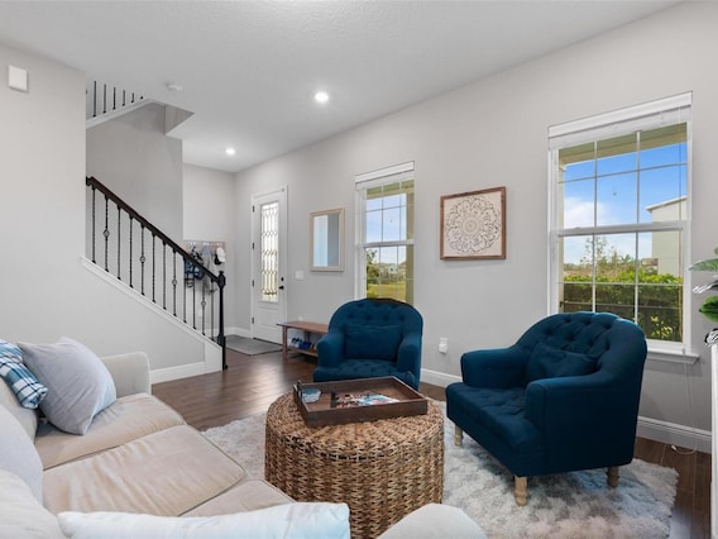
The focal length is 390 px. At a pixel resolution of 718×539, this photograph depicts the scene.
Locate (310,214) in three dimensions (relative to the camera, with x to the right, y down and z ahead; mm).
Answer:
(-690, -774, 5425)

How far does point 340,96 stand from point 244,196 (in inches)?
132

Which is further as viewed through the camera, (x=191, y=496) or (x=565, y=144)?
(x=565, y=144)

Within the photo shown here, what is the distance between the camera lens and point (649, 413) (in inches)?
109

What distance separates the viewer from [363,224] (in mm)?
4839

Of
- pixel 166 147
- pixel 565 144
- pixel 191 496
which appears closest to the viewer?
pixel 191 496

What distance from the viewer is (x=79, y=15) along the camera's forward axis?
2696 mm

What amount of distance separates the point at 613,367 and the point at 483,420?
0.71 metres

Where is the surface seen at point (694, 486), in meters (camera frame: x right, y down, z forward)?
(1.81, 1.17, 2.14)

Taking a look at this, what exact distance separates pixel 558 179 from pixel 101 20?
3.71 m

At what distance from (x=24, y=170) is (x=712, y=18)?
5.13 m

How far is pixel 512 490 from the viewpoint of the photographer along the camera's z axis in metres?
2.07

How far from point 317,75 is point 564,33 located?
2011mm

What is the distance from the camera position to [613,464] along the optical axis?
2.02 meters

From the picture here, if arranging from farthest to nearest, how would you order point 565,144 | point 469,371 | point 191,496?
point 565,144 > point 469,371 > point 191,496

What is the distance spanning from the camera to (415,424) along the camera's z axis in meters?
1.75

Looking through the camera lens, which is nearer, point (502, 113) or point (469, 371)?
point (469, 371)

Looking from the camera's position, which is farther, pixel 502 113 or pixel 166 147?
pixel 166 147

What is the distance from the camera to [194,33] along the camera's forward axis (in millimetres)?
2911

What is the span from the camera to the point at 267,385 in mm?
3941

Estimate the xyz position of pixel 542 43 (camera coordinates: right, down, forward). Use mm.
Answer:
(1441, -1771, 3071)

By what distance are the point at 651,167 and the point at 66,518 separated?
11.8 feet

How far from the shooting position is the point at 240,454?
7.92 feet
